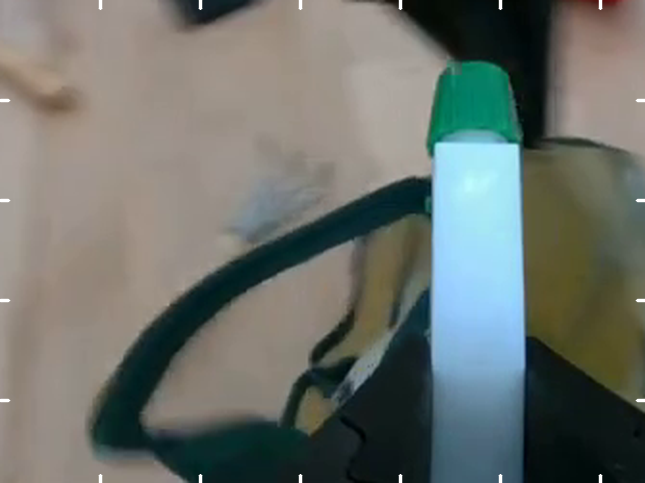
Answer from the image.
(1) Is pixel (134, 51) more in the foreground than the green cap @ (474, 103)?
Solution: nope
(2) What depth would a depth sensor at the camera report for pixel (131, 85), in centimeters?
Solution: 43cm
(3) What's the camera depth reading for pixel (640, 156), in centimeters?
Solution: 36cm
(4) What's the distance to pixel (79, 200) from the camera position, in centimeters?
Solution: 38cm
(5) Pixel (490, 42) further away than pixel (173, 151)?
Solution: nope
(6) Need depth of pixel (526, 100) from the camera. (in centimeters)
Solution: 20cm
